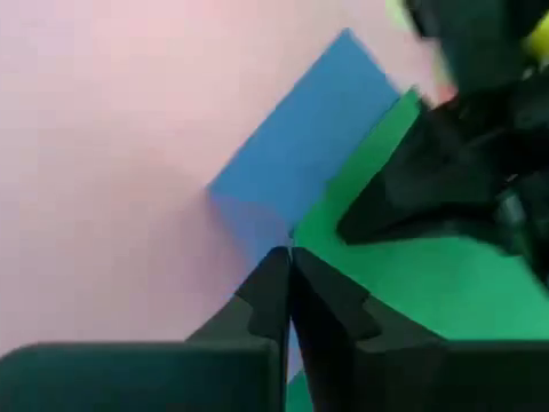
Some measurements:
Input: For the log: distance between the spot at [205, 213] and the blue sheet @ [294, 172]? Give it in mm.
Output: 54 mm
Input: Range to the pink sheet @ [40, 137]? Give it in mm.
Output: 141 mm
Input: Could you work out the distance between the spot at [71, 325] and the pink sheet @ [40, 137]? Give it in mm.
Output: 74 mm
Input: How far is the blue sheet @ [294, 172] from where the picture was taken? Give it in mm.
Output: 198 mm
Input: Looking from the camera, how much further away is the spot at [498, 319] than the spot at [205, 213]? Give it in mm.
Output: 80 mm
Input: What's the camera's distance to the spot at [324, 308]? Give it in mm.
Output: 71 mm
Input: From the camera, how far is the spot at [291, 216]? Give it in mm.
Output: 192 mm
